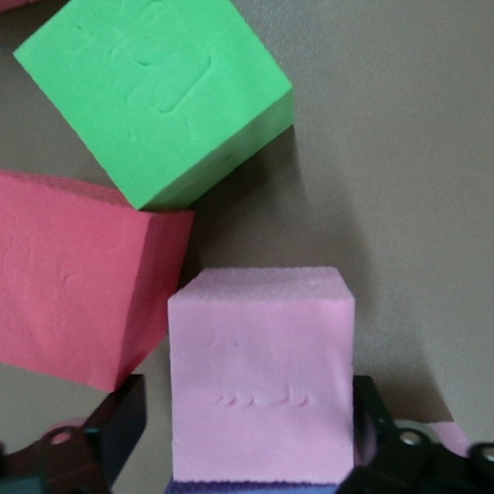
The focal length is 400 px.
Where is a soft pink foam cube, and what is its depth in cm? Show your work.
Position in the image: (261, 337)
Endpoints: (171, 375), (352, 375)
Apparent size = 352 - 171 = 181 px
True size ≈ 6.0 cm
Distance from the camera = focal length × true size / apparent size = 400 × 6.0 / 181 = 13.3 cm
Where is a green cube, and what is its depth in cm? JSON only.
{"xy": [170, 87], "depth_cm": 11.6}
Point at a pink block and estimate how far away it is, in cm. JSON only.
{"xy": [65, 282], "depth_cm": 12.6}
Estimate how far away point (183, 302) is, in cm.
13.4
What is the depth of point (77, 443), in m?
0.106
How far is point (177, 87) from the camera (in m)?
0.116
